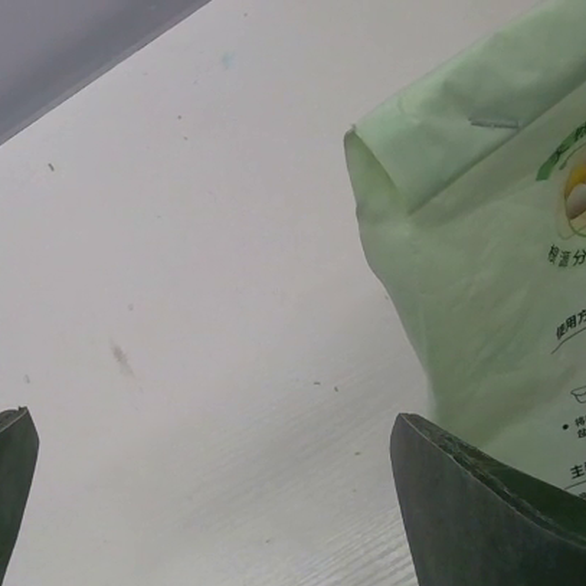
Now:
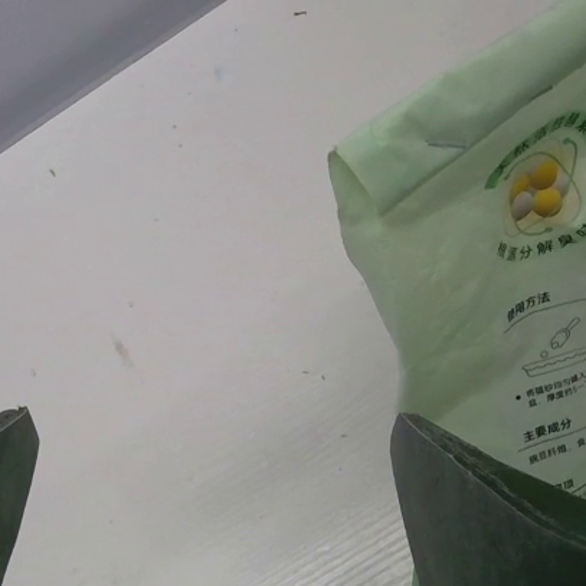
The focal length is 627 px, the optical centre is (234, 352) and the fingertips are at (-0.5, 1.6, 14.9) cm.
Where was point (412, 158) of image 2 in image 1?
[452, 141]
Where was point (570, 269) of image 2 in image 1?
out of view
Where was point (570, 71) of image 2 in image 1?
out of view
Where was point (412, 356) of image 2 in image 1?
[445, 382]
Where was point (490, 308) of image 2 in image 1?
[536, 324]
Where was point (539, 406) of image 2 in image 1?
out of view
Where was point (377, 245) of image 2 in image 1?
[405, 250]
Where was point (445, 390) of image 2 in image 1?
[482, 419]
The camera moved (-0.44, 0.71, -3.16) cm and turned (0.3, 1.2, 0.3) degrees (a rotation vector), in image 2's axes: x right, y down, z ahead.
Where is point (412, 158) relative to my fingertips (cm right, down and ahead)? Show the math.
Same point in image 1: (452, 141)
Lens distortion: small
With the camera's turn undone = (452, 141) rotated by (-0.3, -1.2, -0.3) degrees = (436, 145)
Shift in x = 436 - 412 = 24 px
Pixels from centre = 436 - 234 = 202 px
Depth = (focal length * move right - pixels from centre * move ahead) / shift = (627 * (-0.44) - 202 * (-3.16)) / 24 = (-275.88 - (-638.32)) / 24 = 362.44 / 24 = 15.1 cm
Right of the camera = (x - centre x) * depth / focal length = (412 - 234) * 15.1 / 627 = 4.3 cm
Down from the camera = (y - centre y) * depth / focal length = (158 - 352) * 15.1 / 627 = -4.7 cm
Offset = (right, down, depth) - fingertips = (4.3, -4.7, 15.1) - (-0.5, 1.6, 14.9) = (4.8, -6.3, 0.2) cm
Is that point where the fingertips would close? no
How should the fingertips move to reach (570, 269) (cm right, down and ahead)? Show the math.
Same point in image 1: out of view, so can't triangulate
Estimated depth: about 20.6 cm
Right of the camera: about 11.2 cm
Down from the camera: about -2.8 cm
Offset = (right, down, depth) - fingertips = (11.2, -2.8, 20.6) - (-0.5, 1.6, 14.9) = (11.7, -4.4, 5.7) cm
Is that point where the fingertips would close? no
